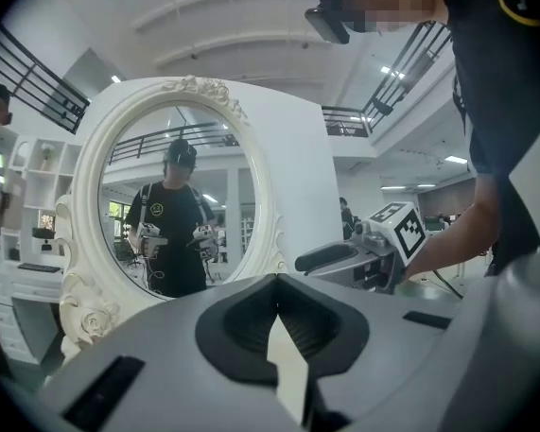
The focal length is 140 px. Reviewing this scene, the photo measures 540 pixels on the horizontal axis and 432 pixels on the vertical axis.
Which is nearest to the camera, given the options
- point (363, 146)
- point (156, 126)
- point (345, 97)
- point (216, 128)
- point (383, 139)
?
point (156, 126)

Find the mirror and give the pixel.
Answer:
(240,157)

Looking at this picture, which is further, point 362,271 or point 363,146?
point 363,146

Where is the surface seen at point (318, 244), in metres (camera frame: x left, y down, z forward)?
(-0.274, 0.164, 0.787)

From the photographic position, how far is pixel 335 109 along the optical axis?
105.05 inches

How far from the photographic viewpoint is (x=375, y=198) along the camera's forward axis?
3.698 meters

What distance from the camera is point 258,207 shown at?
51.5 centimetres

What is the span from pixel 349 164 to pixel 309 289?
146.91 inches

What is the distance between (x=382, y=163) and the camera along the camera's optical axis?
292.6cm

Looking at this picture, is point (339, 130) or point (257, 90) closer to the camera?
point (257, 90)

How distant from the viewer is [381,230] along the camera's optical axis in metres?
0.179

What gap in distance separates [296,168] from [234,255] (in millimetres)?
625

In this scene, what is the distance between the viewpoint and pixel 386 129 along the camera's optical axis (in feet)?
6.240

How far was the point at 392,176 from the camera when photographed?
152.66 inches

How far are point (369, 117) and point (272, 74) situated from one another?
124.65 inches

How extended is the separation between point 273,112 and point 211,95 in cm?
65.3

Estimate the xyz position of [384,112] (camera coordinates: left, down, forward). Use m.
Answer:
(-2.468, -2.195, 2.100)

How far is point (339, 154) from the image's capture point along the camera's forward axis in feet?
7.986
